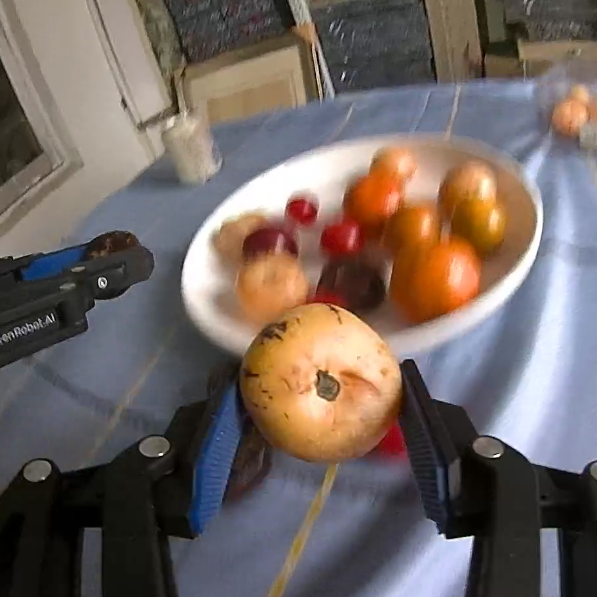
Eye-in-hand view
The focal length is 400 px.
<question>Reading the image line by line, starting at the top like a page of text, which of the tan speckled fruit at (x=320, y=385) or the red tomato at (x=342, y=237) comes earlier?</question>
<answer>the red tomato</answer>
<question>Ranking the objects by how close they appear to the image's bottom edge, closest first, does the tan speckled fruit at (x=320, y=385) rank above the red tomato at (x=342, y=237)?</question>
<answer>yes</answer>
